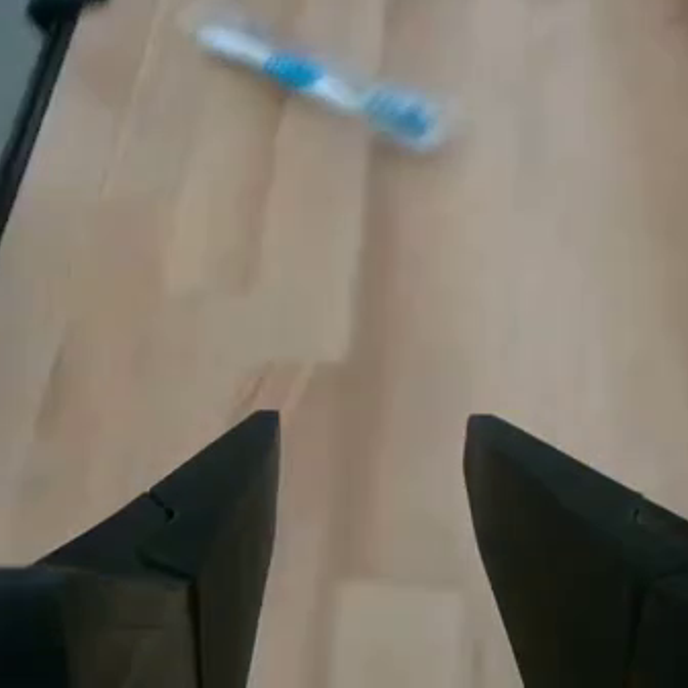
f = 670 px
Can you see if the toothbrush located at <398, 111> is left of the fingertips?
nope
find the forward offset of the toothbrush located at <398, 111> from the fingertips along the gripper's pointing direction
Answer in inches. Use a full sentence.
The along-axis distance from the fingertips to the toothbrush located at <398, 111> works out to 7.7 inches.
